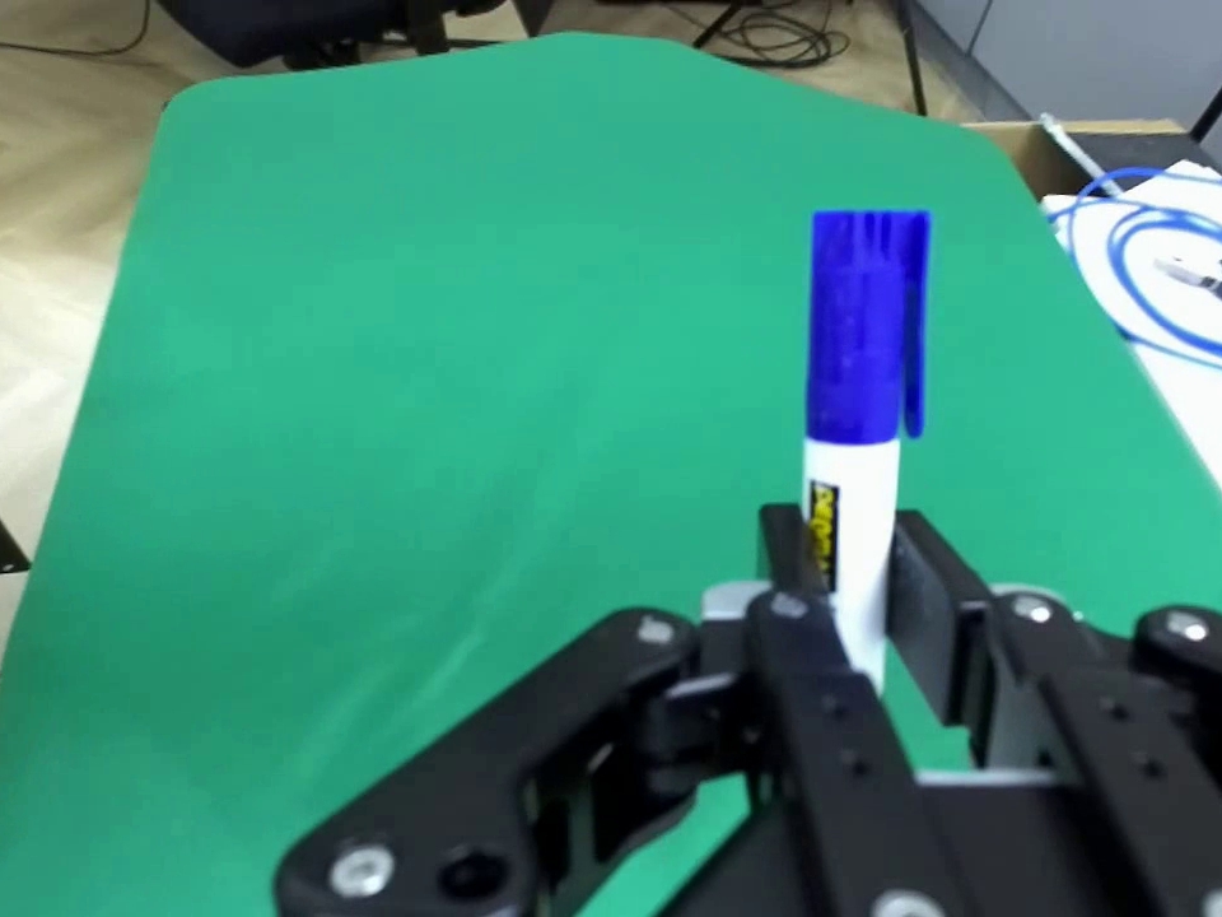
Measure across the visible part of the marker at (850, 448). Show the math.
Physical size: about 1.6 cm
Opposite edges: (805, 447), (899, 450)
Size in pixels = sqrt((899 - 805)^2 + (450 - 447)^2) = 94 px
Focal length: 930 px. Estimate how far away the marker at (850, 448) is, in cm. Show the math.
Depth = focal length * physical size / size in pixels = 930 * 1.6 / 94 = 15.8 cm
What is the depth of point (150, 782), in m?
0.397
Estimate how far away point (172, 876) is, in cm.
37.7
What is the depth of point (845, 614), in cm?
16.6
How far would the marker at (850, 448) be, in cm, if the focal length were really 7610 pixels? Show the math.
Depth = focal length * physical size / size in pixels = 7610 * 1.6 / 94 = 129.5 cm
